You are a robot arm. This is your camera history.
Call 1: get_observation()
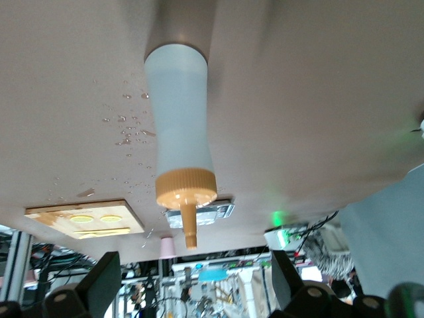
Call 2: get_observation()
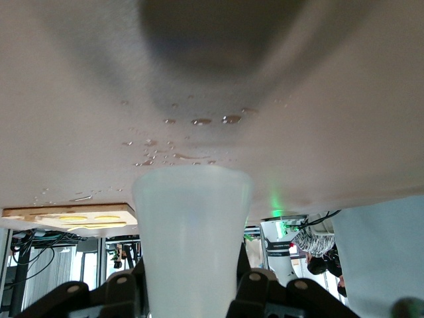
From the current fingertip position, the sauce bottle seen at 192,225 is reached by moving 0.0 cm to the left, 3.0 cm up and 3.1 cm back.
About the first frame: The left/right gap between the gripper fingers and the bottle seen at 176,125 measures 2.1 cm to the left.
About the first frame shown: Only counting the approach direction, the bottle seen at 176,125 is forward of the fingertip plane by 8.0 cm.
